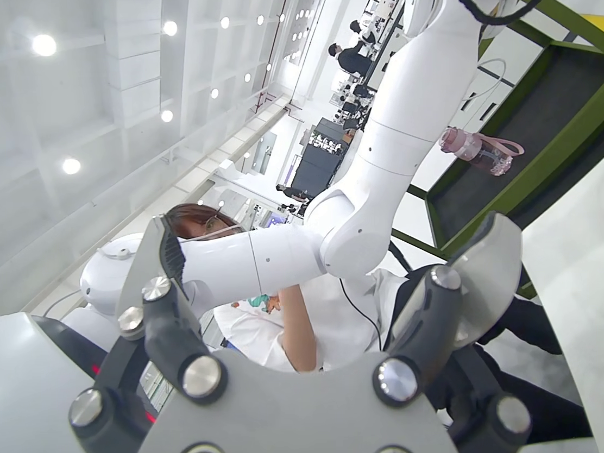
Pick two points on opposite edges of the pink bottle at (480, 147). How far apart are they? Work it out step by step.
Real size ~ 8.7 cm
Endpoints: (472, 164), (486, 136)
Size in the image = sqrt((486 - 472)**2 + (164 - 136)**2) = 31 px
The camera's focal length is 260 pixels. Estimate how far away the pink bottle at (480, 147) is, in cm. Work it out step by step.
Distance from the camera = focal length * real size / size in the image = 260 * 8.7 / 31 = 73.0 cm
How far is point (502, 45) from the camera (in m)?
1.170
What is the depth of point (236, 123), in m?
6.403
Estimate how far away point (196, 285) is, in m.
0.310
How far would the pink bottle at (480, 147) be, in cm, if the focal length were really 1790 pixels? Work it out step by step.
Distance from the camera = focal length * real size / size in the image = 1790 * 8.7 / 31 = 502.4 cm
